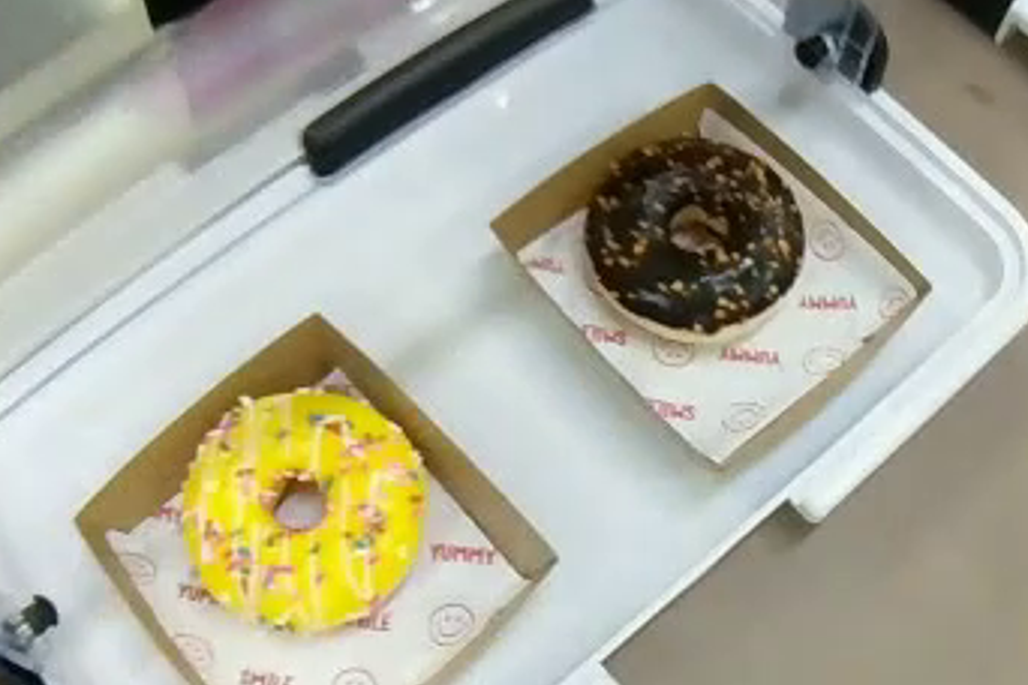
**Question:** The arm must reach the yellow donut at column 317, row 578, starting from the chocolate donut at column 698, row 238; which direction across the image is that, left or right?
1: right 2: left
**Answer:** 2

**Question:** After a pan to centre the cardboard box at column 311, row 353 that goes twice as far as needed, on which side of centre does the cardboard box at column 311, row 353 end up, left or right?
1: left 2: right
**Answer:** 2

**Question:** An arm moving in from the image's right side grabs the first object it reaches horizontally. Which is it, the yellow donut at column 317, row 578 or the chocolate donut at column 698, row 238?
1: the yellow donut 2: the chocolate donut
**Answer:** 2

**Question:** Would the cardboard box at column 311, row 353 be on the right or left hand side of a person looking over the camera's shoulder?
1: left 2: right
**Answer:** 1

